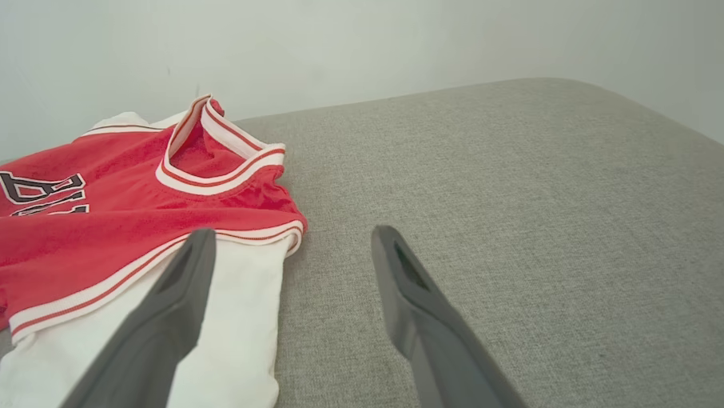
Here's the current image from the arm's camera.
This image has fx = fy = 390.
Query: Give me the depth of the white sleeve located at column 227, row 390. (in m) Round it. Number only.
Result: 0.16
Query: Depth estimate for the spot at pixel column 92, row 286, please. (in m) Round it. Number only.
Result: 0.19
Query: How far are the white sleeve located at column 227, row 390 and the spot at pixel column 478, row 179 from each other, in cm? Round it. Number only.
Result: 21
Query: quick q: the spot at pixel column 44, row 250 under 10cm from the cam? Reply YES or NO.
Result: NO
